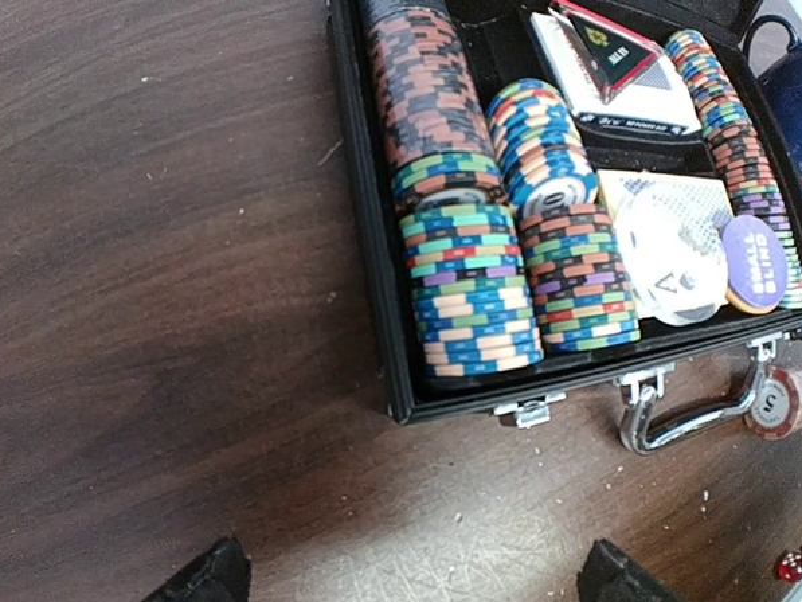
Relative to my fingers, the case at (503, 54) is on my right.
The gripper's remaining advance to be level with the case at (503, 54) is 6.8 inches.
The up/down move of the end effector in its own frame that lines it up with the case at (503, 54) is 5.3 inches up.
